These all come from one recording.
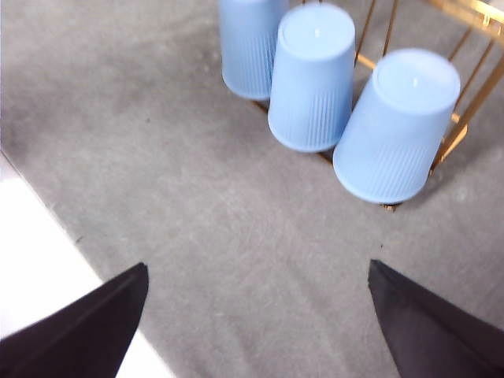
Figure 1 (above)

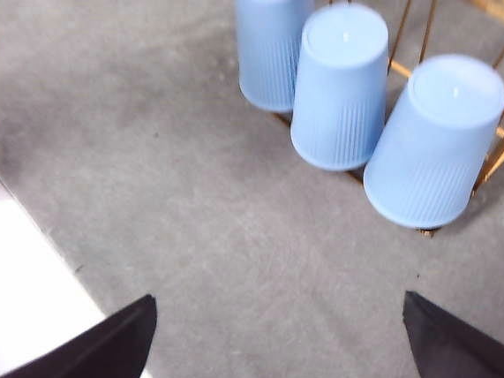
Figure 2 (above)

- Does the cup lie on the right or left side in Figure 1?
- right
